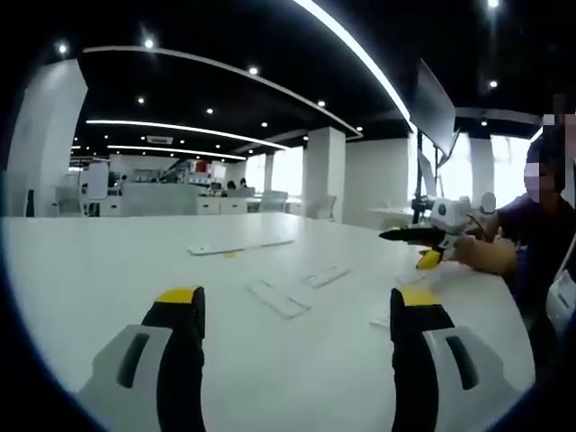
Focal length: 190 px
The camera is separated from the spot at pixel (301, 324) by 20.2 centimetres.
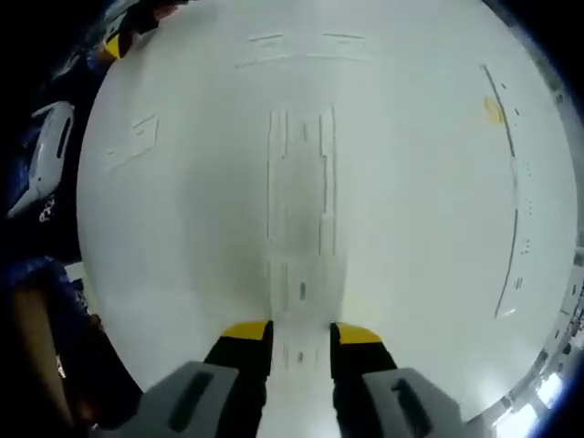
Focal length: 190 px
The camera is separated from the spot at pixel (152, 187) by 11.6 centimetres.
